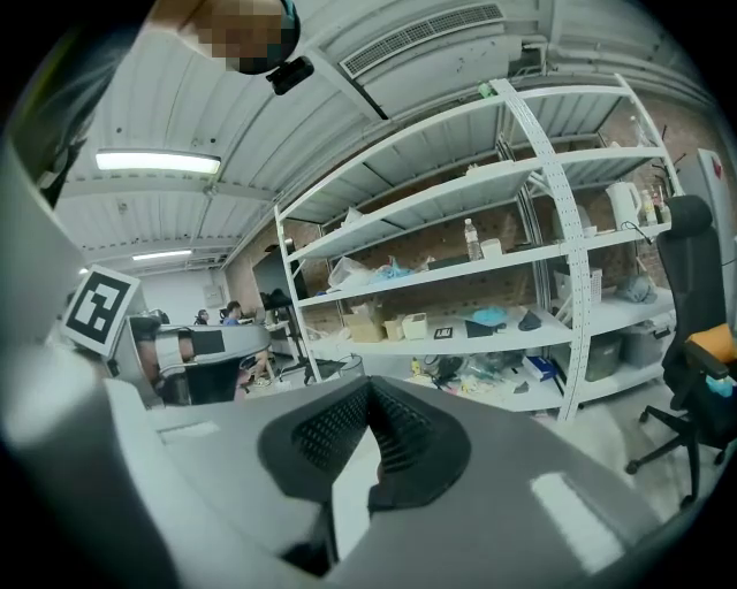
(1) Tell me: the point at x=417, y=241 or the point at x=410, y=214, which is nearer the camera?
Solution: the point at x=410, y=214
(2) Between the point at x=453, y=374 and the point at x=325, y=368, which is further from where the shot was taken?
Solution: the point at x=325, y=368
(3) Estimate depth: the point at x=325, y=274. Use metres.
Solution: roughly 2.096 m
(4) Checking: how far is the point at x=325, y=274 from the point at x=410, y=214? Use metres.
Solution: roughly 1.347 m
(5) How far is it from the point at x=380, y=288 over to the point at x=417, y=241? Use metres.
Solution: roughly 0.689 m
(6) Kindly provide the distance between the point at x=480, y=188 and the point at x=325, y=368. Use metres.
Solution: roughly 2.319 m
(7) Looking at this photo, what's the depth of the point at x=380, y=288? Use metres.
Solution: roughly 1.010 m
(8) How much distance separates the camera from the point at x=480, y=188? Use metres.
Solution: roughly 0.761 m
